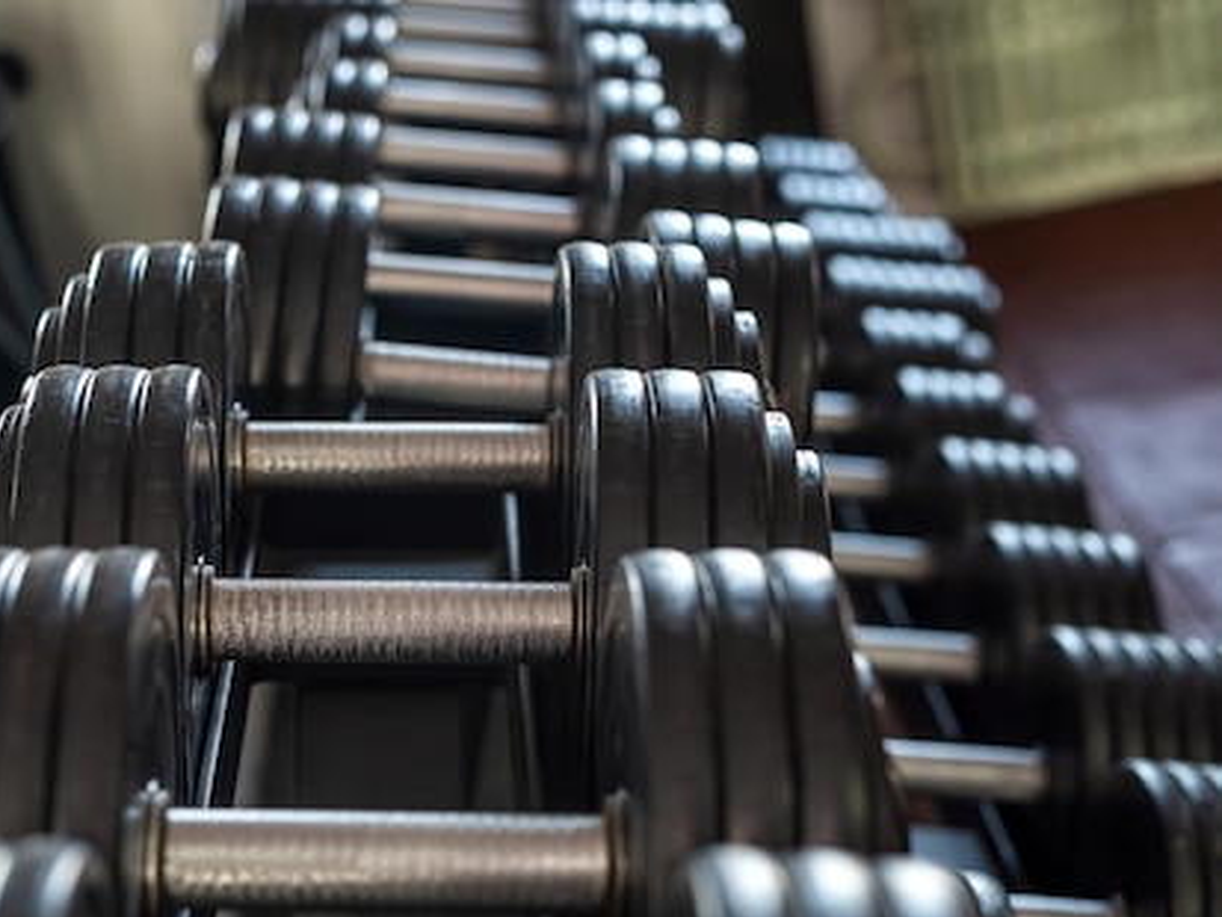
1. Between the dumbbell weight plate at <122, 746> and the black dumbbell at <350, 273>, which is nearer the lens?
the dumbbell weight plate
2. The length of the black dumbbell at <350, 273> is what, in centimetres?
29.8 centimetres
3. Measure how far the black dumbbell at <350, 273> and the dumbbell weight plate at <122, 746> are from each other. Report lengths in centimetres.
41.6 centimetres
